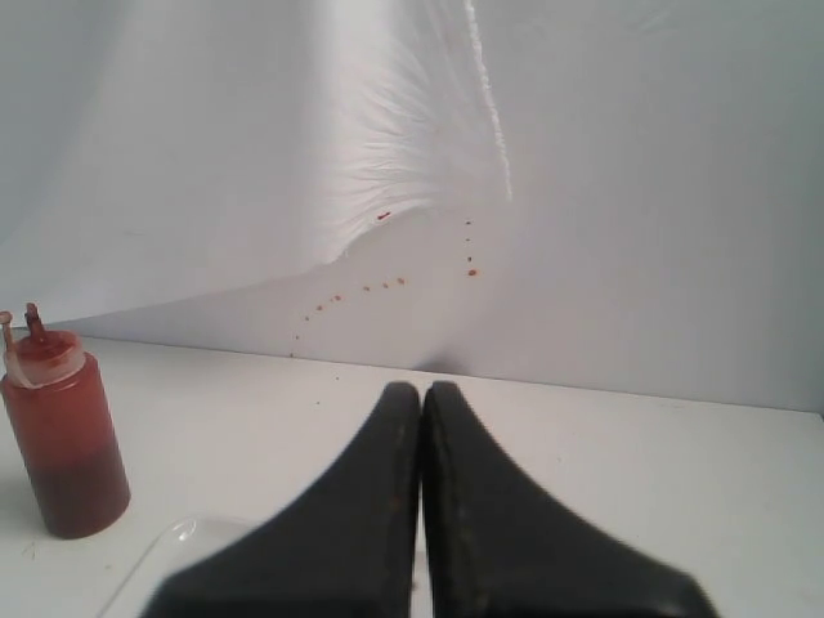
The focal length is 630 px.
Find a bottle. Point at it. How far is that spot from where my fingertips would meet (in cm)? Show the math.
Where the fingertips would meet: pixel (418, 462), depth ≈ 12.0 cm
Bottle: pixel (49, 385), depth ≈ 50.2 cm
Forward = object depth − fingertip depth = 50.2 − 12.0 = 38.2 cm
Right of the fingertips ≈ -28.4 cm
Down from the fingertips ≈ 4.6 cm
Total distance = √(forward² + right² + down²) = √(38.2² + (-28.4)² + 4.6²) = 47.8 cm
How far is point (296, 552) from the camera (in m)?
0.06
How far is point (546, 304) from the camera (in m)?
0.71
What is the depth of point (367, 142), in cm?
61.4
